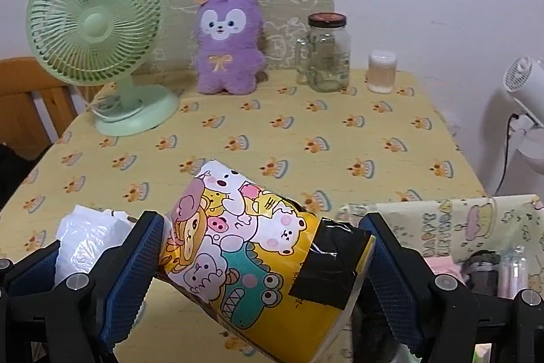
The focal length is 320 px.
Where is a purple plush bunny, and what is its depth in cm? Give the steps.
Location: (228, 63)
Edges: (197, 37), (257, 37)
Size in the image = 257 − 197 = 60 px
Physical size ≈ 11.7 cm
Depth = focal length × physical size / size in the image = 320 × 11.7 / 60 = 62.4 cm
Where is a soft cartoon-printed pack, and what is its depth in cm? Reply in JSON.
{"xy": [280, 274], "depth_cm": 9.0}
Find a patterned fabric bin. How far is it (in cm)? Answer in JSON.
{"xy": [459, 227], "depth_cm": 22.6}
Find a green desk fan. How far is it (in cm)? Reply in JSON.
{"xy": [95, 9], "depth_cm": 37.9}
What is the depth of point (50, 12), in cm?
36.0
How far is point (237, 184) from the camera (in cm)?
11.8
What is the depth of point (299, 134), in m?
0.49
